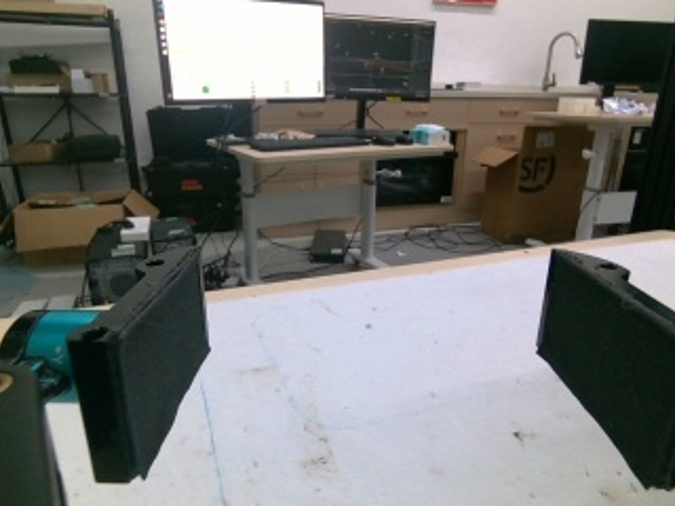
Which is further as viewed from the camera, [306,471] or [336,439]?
[336,439]

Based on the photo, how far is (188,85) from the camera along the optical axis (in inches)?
63.37

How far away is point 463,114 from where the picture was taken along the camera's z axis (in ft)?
9.541

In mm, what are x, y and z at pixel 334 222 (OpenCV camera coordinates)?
(-23, -194, 2915)

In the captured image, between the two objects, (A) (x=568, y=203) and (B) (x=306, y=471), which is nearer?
(B) (x=306, y=471)

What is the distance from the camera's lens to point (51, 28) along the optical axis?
267.4 centimetres

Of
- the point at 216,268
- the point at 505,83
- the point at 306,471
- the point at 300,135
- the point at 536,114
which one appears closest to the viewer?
the point at 306,471

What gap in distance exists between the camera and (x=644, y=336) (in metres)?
0.072

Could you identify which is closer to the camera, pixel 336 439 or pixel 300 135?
pixel 336 439

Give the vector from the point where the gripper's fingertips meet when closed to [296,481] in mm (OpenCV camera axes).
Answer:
(-29, 112, 124)

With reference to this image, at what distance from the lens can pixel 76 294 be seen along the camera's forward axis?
201.8 centimetres

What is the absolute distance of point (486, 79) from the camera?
10.596 ft

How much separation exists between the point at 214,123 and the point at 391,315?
104.45 inches

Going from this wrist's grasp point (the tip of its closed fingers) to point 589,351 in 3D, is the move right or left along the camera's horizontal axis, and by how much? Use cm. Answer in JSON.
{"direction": "right", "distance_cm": 4.0}

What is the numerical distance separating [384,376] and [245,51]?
1.606 meters

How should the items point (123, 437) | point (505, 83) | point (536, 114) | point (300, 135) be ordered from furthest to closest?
point (505, 83) → point (536, 114) → point (300, 135) → point (123, 437)

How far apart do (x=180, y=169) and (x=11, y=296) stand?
3.728 feet

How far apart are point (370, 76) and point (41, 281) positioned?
5.927 ft

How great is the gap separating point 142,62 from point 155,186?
777 millimetres

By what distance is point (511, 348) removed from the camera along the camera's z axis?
36.6 centimetres

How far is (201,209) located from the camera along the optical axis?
283.2 centimetres

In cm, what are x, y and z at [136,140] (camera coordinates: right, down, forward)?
(-131.2, -73.4, 294.7)

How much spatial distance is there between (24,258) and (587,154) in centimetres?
295.2

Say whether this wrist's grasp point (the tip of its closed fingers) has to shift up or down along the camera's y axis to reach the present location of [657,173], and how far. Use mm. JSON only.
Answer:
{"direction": "up", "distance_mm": 245}

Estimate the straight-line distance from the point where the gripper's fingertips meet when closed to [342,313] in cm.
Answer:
31.2

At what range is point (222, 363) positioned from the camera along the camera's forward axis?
0.342m

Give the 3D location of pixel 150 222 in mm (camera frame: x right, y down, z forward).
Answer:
(-752, -123, 1826)
